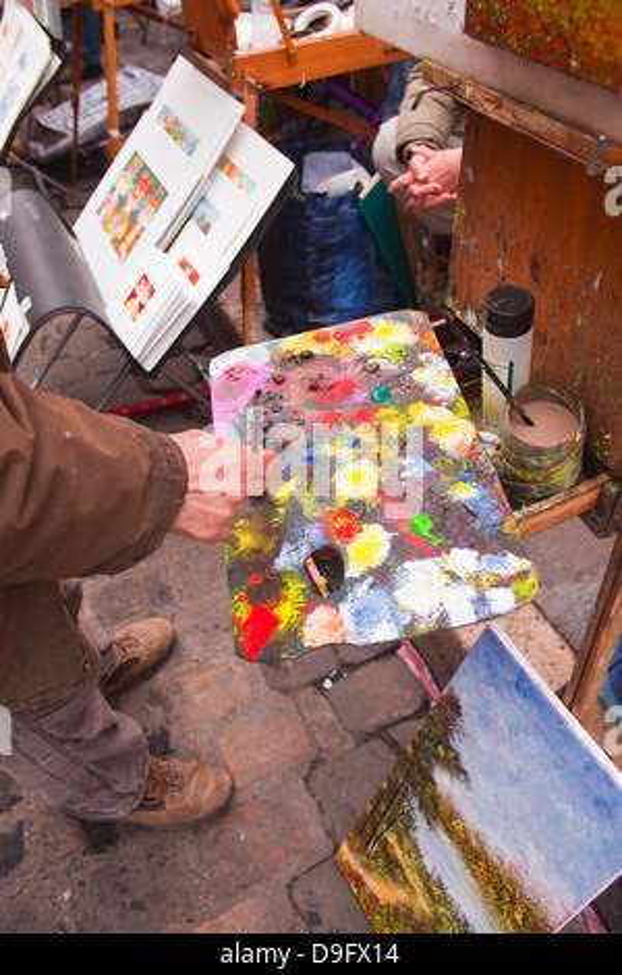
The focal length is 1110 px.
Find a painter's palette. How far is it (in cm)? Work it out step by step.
Pixel: (361, 494)
Endpoints: (324, 328), (394, 635)
Size in the image = √((394 - 324)² + (635 - 328)²) = 315 px
Real size ≈ 38.5 cm
Distance from the camera = focal length × real size / size in the image = 1110 × 38.5 / 315 = 135.7 cm
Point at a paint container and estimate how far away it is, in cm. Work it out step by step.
Pixel: (504, 347)
Endpoints: (494, 428), (513, 285)
Size in the image = √((513 - 494)² + (428 - 285)²) = 144 px
Real size ≈ 17.6 cm
Distance from the camera = focal length × real size / size in the image = 1110 × 17.6 / 144 = 135.7 cm
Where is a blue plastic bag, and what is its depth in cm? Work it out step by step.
Pixel: (322, 262)
Endpoints: (312, 146), (328, 324)
Size in the image = √((328 - 312)² + (324 - 146)²) = 179 px
Real size ≈ 39.4 cm
Distance from the camera = focal length × real size / size in the image = 1110 × 39.4 / 179 = 244.3 cm
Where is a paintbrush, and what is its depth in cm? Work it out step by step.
Pixel: (477, 355)
Endpoints: (428, 299), (533, 426)
Size in the image = √((533 - 428)² + (426 - 299)²) = 165 px
Real size ≈ 22.6 cm
Distance from the camera = focal length × real size / size in the image = 1110 × 22.6 / 165 = 152.0 cm
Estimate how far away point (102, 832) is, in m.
1.764
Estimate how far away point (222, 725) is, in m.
1.896
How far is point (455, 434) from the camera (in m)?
1.396
